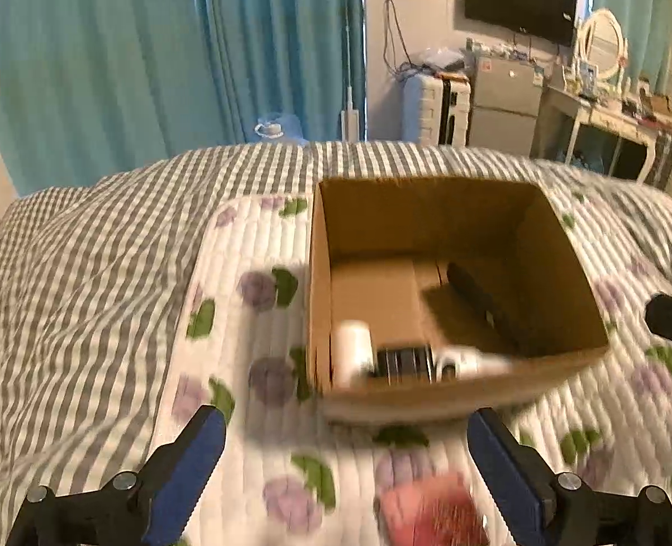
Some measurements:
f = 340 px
> How far is the spot at (296, 247) from me, looking through this camera, in centimeters? Use a full sentence.
In camera coordinates, the spot at (296, 247) has a depth of 39.0 centimeters.
> What's the camera's distance to the white bottle, in centimeters? Use a full sentence. Don't guess: give "skip" if it isn't shown.
The distance from the camera to the white bottle comes out to 27.5 centimeters.
> Where in the image do you see a red packet, and how far from the camera (in centimeters)? Don't guess: give "skip" if it isn't shown.
(434, 521), 18.6 centimeters
